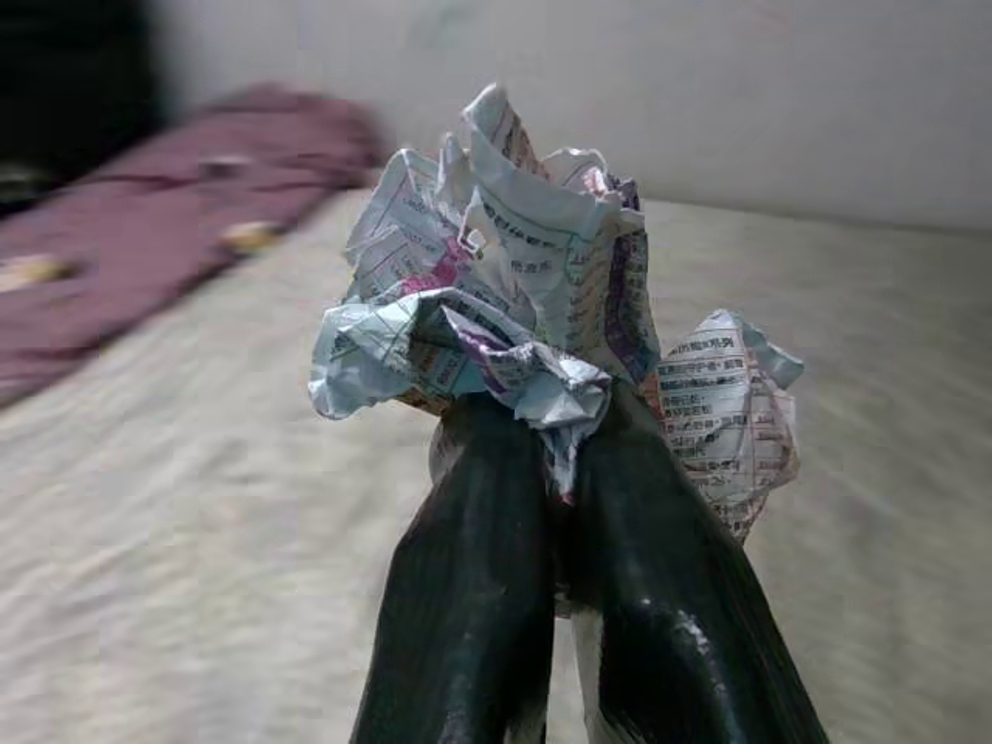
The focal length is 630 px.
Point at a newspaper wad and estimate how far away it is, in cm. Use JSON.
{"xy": [498, 259], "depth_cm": 8.9}
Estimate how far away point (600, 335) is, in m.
0.10
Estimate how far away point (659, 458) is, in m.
0.07
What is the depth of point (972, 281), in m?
0.93
